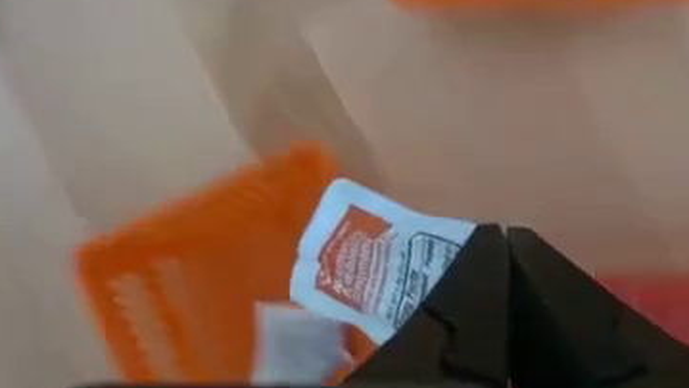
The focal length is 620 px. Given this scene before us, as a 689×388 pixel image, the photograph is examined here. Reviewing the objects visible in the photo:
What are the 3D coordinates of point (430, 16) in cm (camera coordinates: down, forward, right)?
(-8.1, 28.0, 4.0)

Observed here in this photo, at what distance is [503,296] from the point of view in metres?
0.076

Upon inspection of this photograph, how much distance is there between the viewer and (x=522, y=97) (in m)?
0.267

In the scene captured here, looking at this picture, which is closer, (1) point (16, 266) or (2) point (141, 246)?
(2) point (141, 246)

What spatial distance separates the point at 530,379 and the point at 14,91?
0.330 m

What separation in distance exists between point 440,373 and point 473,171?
0.227 metres

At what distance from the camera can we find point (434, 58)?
28.2cm

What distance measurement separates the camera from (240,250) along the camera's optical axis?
30.0 centimetres

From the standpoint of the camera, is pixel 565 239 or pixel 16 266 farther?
pixel 16 266

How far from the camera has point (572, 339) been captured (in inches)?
2.54

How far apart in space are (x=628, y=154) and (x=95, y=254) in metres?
0.222

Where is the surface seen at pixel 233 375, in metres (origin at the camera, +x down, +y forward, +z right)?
(0.084, 0.305, -0.050)

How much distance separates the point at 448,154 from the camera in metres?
0.283

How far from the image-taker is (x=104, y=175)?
0.331 m

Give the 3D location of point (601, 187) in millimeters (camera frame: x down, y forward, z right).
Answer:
(-3, 260, 113)

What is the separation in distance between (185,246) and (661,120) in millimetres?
213

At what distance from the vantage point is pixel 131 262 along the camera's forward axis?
0.906 feet

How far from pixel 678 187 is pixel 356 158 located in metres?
0.144

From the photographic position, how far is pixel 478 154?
0.914 ft
